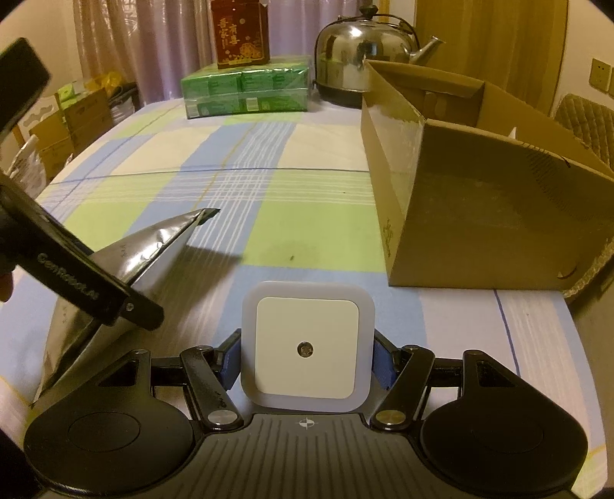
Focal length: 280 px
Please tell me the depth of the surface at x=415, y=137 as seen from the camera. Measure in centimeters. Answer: About 13.7 centimeters
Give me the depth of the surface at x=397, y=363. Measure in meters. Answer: About 0.094 meters
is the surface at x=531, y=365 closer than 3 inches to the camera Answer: Nope
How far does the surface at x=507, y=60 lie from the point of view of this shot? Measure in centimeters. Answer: About 47.9 centimeters
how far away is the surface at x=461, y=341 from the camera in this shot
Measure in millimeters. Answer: About 176 millimeters
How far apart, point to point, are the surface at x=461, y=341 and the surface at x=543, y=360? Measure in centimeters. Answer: About 7.9 centimeters
